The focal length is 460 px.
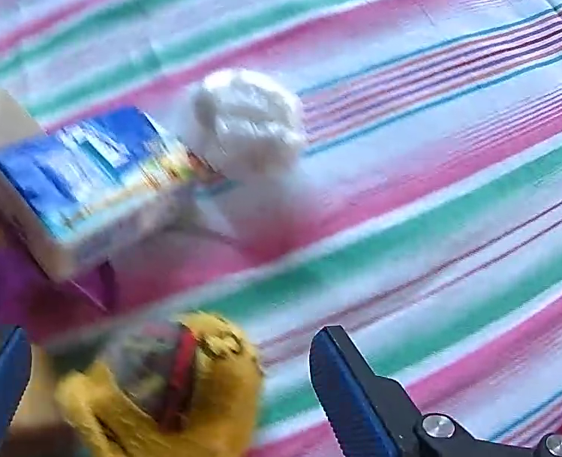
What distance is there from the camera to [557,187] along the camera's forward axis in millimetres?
205

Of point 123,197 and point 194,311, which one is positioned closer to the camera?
point 123,197

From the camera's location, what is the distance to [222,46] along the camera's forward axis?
0.757 feet

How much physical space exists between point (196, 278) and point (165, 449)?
0.248ft

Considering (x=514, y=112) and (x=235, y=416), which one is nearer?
(x=235, y=416)

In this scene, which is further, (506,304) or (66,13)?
(66,13)

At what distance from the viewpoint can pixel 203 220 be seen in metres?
0.200

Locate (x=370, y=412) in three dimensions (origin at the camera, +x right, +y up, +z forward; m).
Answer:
(0.019, -0.035, 0.083)

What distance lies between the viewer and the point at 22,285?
0.159 m

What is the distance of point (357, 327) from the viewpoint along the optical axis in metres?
0.185

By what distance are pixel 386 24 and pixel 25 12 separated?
226 mm

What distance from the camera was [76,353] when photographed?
0.589ft

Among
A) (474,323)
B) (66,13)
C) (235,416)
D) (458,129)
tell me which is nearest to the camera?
(235,416)

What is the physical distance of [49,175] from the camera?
15.2 centimetres

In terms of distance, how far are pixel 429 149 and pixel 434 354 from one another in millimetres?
93

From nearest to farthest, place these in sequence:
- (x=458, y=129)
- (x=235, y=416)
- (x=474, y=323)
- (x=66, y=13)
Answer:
(x=235, y=416) → (x=474, y=323) → (x=458, y=129) → (x=66, y=13)

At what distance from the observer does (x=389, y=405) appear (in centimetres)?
8.4

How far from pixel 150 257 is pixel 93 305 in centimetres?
3.2

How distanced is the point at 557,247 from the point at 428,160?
0.257 ft

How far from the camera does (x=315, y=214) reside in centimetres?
20.1

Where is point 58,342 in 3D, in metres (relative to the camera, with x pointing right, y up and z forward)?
(-0.095, -0.052, 0.181)

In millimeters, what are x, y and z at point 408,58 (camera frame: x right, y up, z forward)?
(71, 87, 228)

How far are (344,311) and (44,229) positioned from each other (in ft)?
0.393
